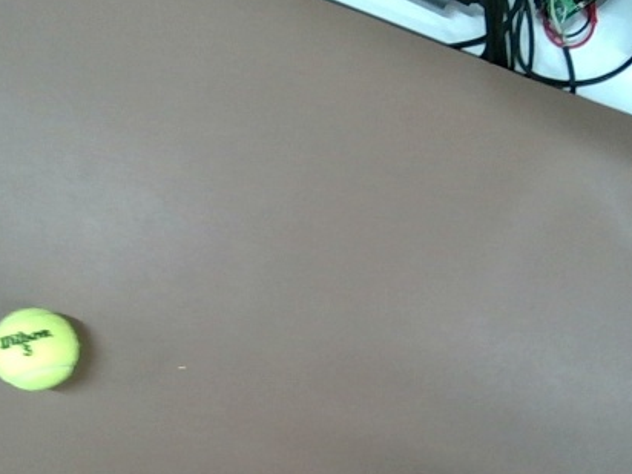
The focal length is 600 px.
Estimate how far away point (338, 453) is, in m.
0.545
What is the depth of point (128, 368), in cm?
54.0
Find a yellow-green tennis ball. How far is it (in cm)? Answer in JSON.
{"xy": [32, 348], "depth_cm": 47.8}
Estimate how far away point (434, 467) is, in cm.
54.7
